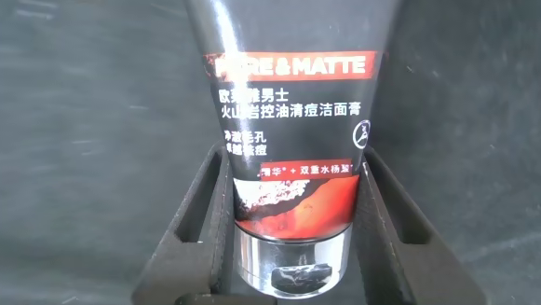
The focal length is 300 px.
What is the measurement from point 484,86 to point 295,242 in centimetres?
12.9

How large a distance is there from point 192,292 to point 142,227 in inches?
5.65

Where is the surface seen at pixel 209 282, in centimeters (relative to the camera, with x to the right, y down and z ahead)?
(-1.5, 3.1, 7.1)

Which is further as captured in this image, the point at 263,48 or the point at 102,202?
the point at 102,202

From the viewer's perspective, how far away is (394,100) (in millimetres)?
158

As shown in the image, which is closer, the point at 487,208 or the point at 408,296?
the point at 408,296

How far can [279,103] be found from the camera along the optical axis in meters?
0.092

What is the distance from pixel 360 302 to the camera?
9.19 inches

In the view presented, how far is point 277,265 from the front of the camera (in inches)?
4.42

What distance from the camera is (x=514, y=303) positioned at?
23.4cm

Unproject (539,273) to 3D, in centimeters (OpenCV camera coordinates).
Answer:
(19.7, 8.9, 21.9)

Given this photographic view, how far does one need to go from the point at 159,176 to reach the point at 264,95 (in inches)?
4.44

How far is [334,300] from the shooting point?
232 mm

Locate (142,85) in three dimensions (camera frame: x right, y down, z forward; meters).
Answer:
(-0.065, -0.034, 0.155)

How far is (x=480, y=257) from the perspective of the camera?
211mm

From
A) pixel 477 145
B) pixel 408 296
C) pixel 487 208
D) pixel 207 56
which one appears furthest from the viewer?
pixel 487 208

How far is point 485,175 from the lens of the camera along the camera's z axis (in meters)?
0.179

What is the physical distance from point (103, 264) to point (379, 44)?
0.221 meters

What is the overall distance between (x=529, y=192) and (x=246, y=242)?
0.184m

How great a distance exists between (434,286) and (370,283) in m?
0.029

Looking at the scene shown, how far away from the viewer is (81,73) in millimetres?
152

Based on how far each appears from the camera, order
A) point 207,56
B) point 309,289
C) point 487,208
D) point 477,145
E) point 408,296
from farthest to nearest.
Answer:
point 487,208 → point 477,145 → point 309,289 → point 207,56 → point 408,296

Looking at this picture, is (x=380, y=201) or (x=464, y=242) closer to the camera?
(x=380, y=201)
